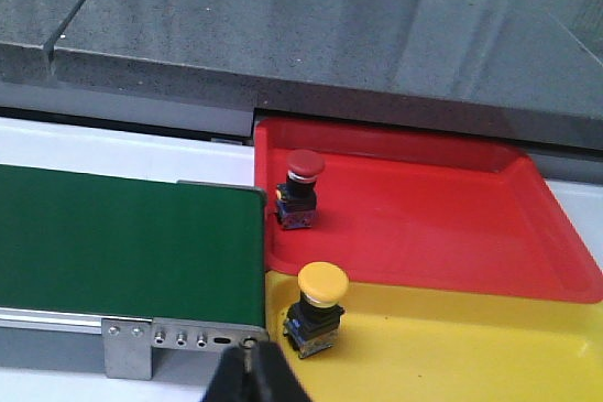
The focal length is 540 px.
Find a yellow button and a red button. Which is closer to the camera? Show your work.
Yellow button: at (322, 282), depth ≈ 39.3 cm
Red button: at (306, 163), depth ≈ 49.9 cm
Comparison: 39.3 < 49.9
Closer to the camera: yellow button
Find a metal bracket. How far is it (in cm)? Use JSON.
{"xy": [130, 339], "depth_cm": 37.0}
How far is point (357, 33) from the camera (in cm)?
68.9
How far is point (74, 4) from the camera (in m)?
0.64
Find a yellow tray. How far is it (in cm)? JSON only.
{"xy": [467, 395], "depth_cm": 42.4}
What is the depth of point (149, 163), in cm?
59.4
